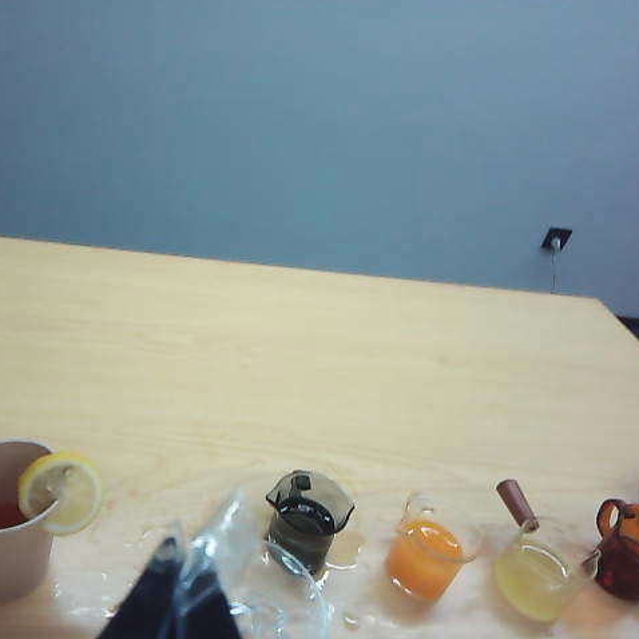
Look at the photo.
Relative to the jaws, the side-to-side position of the measuring cup at (308, 512) is 6 centimeters right.
The gap from the gripper tips to the lemon slice at (75, 495) is around 32 centimeters.
Projected onto the approach axis, the distance from the fingertips to the measuring cup at (308, 512) comes to 27 centimeters.
